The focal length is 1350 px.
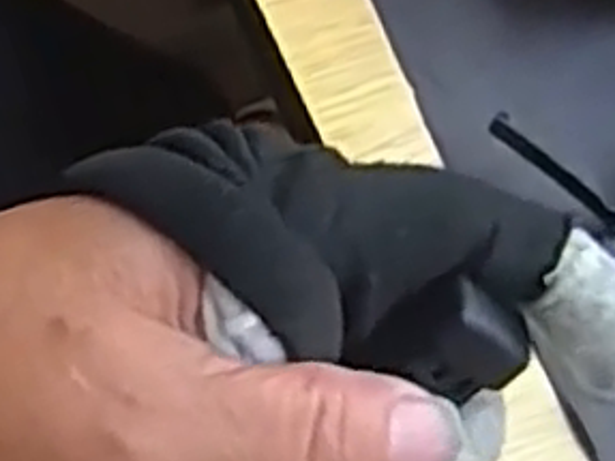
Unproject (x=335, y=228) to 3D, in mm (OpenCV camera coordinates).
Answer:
(5, 0, 234)

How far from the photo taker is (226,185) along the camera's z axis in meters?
0.222

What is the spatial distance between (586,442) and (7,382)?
0.153m

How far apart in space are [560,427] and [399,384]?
0.102 meters

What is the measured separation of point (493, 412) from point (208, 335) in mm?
61

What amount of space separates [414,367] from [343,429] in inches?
0.85

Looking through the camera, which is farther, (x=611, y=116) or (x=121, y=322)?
(x=611, y=116)

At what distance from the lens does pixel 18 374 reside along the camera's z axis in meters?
0.217

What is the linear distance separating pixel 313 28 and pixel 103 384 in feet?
0.572

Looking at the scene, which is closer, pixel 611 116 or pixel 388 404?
pixel 388 404

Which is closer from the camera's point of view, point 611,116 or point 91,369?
point 91,369

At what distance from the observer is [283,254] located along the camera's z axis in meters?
0.222

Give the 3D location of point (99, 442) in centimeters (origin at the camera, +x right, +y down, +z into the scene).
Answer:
(-3.3, 3.4, 21.7)

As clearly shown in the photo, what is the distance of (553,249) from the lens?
0.784 feet

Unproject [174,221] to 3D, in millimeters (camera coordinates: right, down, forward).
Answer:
(-22, -1, 226)

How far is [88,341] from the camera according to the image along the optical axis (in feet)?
0.715

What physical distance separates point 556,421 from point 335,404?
0.116 metres

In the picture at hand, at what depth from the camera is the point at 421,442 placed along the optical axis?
23.3 centimetres

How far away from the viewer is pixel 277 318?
0.737 ft

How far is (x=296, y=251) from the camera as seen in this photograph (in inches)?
8.78

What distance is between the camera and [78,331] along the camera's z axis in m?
0.218
